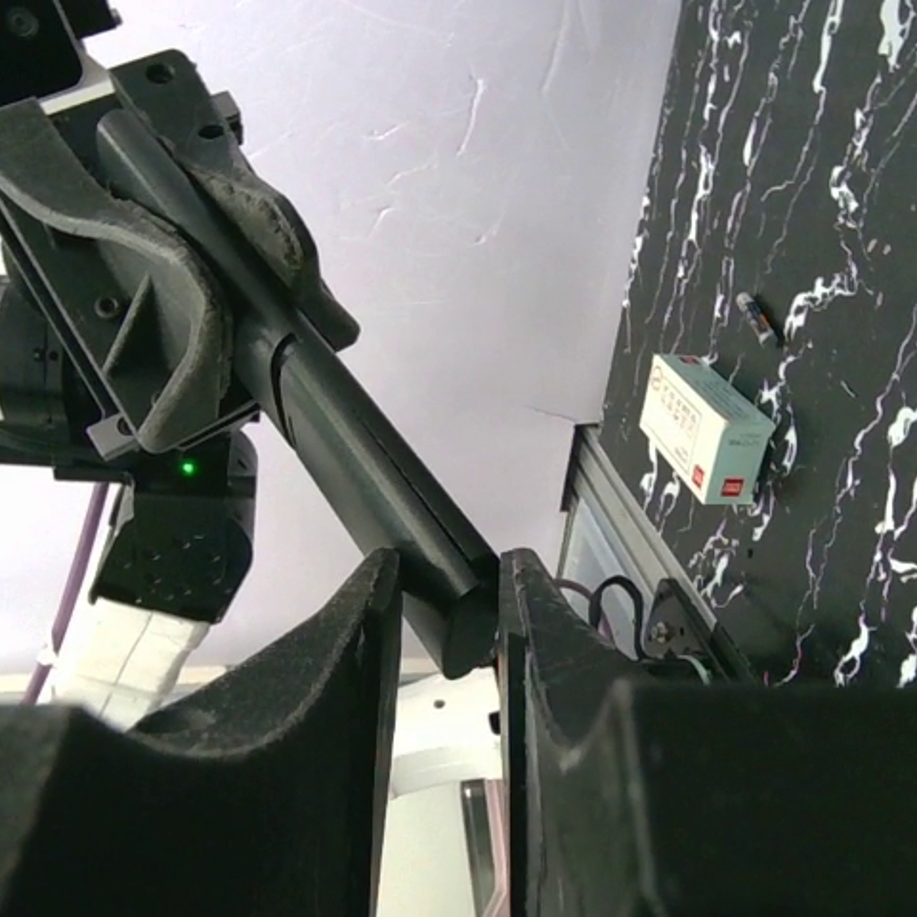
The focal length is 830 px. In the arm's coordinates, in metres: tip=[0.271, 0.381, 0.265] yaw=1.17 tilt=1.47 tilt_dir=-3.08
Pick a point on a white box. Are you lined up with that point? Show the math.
White box: pixel (709, 430)
Going straight down, the gripper lands at: (450, 564)
Error right in the picture ≈ -0.287 m, after correcting for the viewing angle (in raw pixels, the point is right of the landing spot)
Error up in the picture ≈ 0.114 m
Picture right, in the arm's axes = (cos(yaw), sin(yaw)) = (cos(1.17), sin(1.17)) = (0.390, 0.921)
Picture up, in the arm's axes = (-sin(yaw), cos(yaw)) = (-0.921, 0.390)
Move = error right × picture right + error up × picture up = -0.287 × (0.390, 0.921) + 0.114 × (-0.921, 0.390) = (-0.217, -0.220) m
Target = tip + move = (0.271, 0.381) + (-0.217, -0.220) = (0.054, 0.161) m
Length of the move = √((-0.217)² + (-0.220)²) = 0.309 m
Lined up (within 0.02 m)? 0.309 ≥ 0.02, so no
